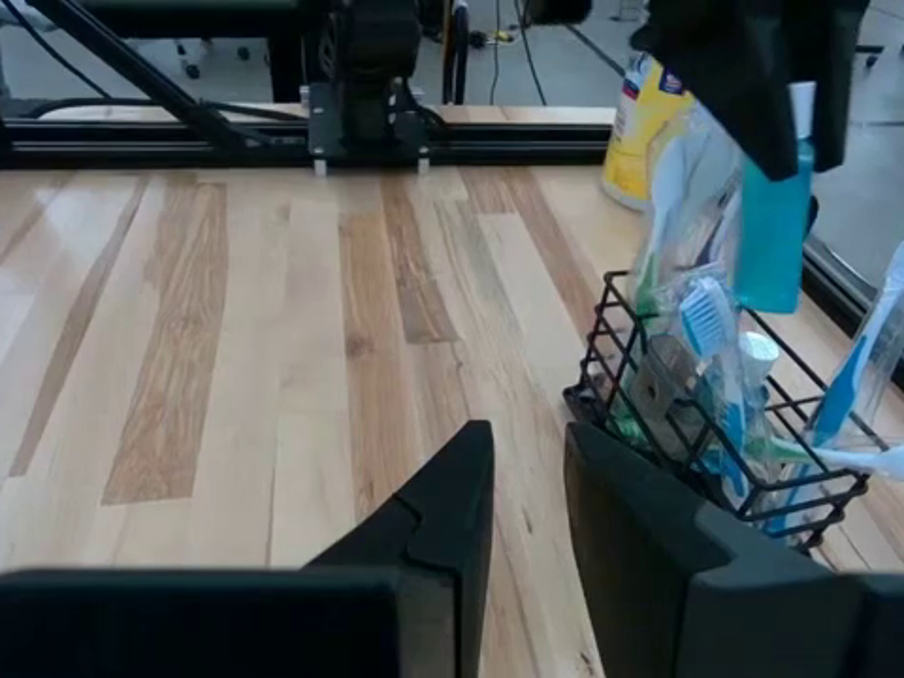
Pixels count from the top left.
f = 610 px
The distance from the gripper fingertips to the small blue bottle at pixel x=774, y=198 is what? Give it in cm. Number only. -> 18.6
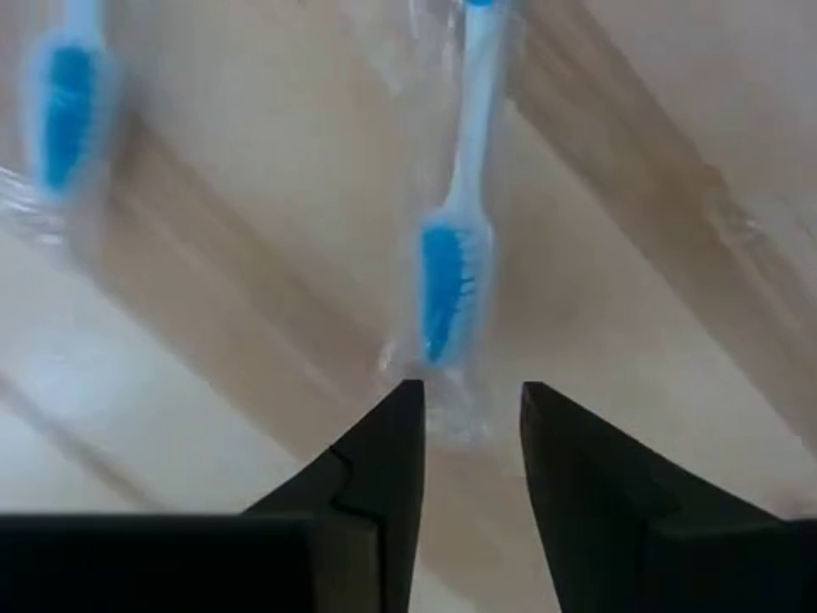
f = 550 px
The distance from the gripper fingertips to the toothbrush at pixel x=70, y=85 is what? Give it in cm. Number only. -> 9.2
